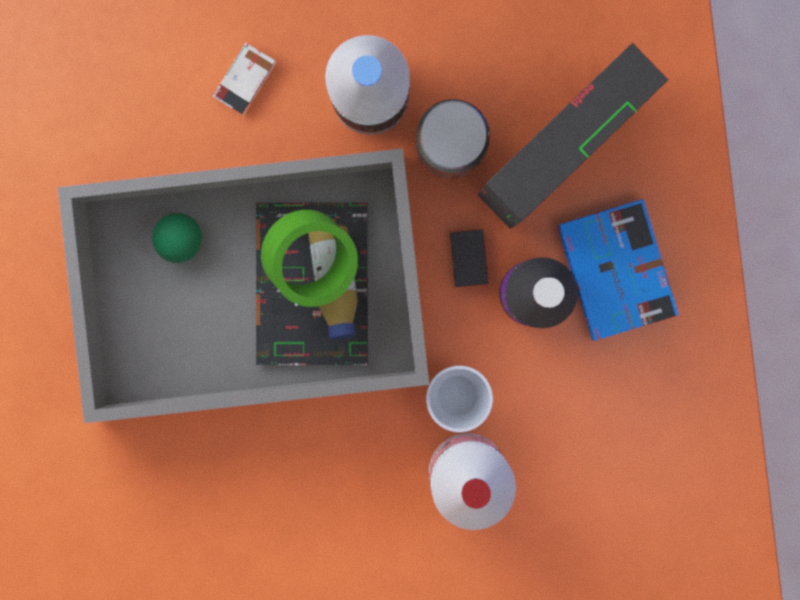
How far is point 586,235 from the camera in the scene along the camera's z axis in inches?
104.29

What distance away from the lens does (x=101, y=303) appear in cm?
269.0

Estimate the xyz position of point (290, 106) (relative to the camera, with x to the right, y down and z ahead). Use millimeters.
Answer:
(-125, -221, 2693)

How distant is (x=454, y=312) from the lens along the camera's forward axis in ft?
8.835

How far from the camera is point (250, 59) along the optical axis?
266.7 cm

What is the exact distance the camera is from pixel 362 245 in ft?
8.789

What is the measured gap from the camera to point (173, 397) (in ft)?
8.826

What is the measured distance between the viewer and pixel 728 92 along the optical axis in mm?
3538

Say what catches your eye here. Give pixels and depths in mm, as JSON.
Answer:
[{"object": "block", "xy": [469, 258], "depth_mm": 2672}, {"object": "cup", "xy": [459, 398], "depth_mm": 2689}]

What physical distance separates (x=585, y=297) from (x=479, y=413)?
17.7 centimetres

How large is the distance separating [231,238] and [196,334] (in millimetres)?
117

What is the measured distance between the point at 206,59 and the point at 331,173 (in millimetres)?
198

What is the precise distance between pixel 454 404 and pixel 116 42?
0.567 meters

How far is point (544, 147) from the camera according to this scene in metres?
2.423

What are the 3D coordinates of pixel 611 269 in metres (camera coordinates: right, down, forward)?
(0.238, -0.034, 2.649)
